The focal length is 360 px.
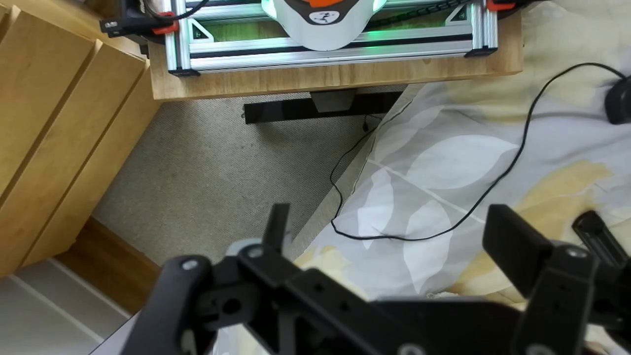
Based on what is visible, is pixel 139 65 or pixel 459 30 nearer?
pixel 459 30

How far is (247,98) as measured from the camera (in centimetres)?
139.5

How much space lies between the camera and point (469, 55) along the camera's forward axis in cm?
56.6

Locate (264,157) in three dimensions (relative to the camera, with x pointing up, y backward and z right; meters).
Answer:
(0.087, -1.416, -0.209)

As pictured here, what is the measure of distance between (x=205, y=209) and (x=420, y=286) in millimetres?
999

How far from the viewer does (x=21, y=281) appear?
1.30 m

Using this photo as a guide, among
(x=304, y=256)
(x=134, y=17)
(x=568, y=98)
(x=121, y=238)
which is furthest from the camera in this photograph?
(x=121, y=238)

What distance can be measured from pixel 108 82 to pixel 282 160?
63.0 centimetres

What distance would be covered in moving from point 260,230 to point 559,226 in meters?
1.04

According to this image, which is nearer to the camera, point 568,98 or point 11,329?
point 568,98

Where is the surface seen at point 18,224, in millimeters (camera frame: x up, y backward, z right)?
(-139, -1104, -912)

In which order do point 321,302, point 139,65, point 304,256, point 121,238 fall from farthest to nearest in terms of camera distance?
point 121,238 > point 139,65 > point 304,256 > point 321,302

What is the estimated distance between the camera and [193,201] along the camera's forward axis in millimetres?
1450

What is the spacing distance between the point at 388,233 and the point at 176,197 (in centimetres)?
103.7

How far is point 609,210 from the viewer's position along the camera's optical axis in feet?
2.19

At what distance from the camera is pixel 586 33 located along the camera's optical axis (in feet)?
2.10

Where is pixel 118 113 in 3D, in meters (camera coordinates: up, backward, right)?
(0.214, -1.174, -0.646)

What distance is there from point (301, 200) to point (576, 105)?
0.96 meters

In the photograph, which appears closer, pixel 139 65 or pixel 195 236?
pixel 139 65

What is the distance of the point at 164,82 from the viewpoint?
0.62 meters

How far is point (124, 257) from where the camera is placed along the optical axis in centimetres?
148.7

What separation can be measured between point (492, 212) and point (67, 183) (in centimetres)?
136.1

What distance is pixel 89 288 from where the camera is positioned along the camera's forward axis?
147.7 cm
